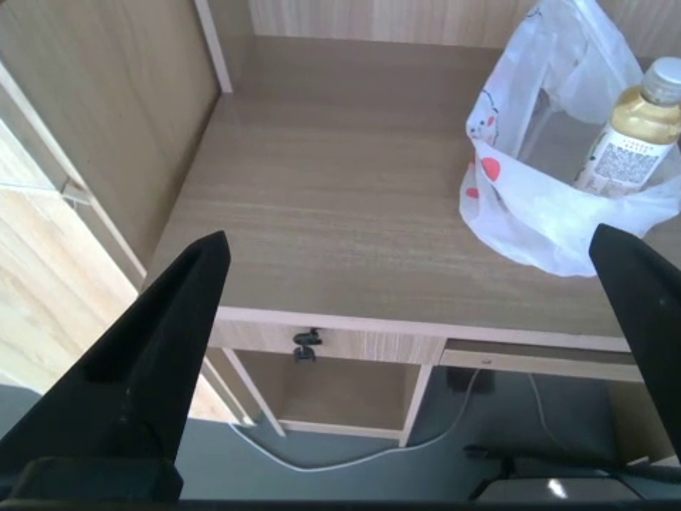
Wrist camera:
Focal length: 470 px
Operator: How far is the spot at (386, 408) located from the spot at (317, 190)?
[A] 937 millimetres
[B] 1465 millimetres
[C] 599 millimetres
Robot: [C]
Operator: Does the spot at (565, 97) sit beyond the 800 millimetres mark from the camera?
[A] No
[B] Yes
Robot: [A]
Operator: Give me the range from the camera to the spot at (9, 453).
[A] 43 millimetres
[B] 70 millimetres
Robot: [B]
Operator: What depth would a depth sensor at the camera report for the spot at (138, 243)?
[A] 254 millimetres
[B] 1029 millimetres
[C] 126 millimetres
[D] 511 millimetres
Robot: [D]
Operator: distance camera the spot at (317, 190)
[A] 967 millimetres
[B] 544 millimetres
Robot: [B]
